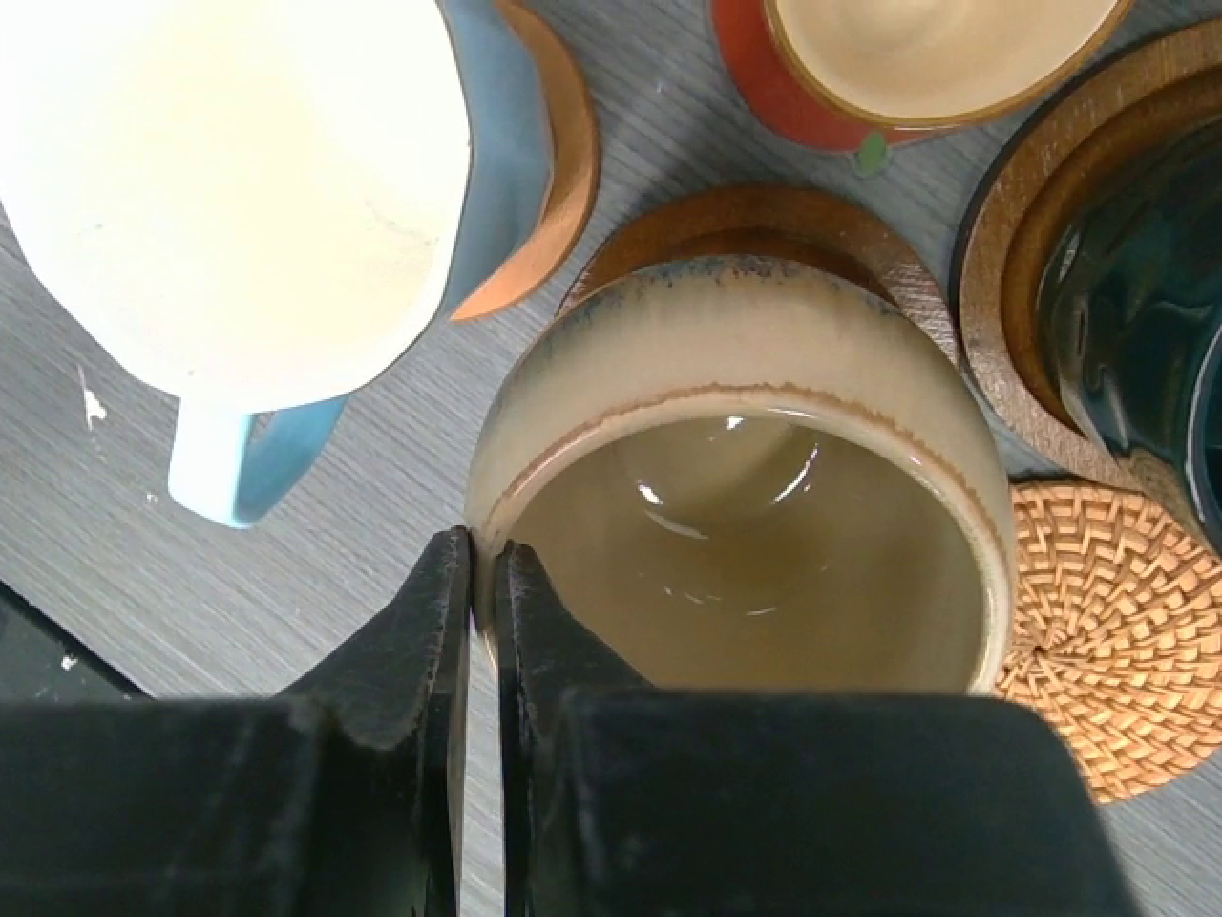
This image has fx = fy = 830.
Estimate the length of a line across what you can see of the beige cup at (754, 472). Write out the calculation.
Physical size ≈ 8.0 cm
Edges: (472, 469), (1003, 475)
Size in the image = √((1003 − 472)² + (475 − 469)²) = 531 px
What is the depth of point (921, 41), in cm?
17.1
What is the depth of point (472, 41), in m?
0.118
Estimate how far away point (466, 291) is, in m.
0.138
